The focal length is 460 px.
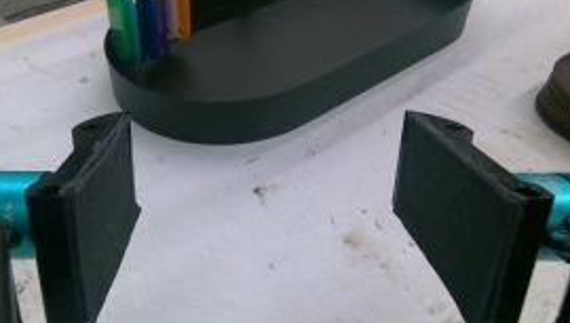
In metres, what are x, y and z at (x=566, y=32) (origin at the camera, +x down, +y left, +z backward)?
(-0.097, -0.210, -0.367)

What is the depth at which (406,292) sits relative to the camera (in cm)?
19.7

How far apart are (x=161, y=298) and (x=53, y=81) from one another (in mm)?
190

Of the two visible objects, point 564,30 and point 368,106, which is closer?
point 368,106

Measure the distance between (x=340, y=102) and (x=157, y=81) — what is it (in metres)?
0.12

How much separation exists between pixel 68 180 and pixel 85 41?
0.30 metres

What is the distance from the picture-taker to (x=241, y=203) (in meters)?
0.23

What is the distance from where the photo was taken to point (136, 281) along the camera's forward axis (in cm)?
19.1

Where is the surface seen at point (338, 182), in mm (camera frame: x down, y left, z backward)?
(11, -27, -240)

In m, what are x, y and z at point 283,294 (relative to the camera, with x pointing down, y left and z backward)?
(0.054, 0.001, -0.192)

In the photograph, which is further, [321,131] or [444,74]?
[444,74]

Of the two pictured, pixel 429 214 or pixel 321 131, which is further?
pixel 321 131

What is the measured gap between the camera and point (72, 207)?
0.07 metres

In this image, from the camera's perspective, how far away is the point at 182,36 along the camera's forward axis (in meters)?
0.31

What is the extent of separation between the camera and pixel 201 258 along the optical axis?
0.20 m

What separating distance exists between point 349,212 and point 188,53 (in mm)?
174

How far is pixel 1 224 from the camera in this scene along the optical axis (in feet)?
0.22

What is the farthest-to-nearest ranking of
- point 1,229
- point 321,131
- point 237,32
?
point 237,32 > point 321,131 > point 1,229

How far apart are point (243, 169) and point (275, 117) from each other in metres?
0.04

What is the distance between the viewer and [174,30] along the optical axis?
30.0 cm

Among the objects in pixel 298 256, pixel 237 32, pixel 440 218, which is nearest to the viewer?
pixel 440 218

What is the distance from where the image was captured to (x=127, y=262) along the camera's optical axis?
0.647ft
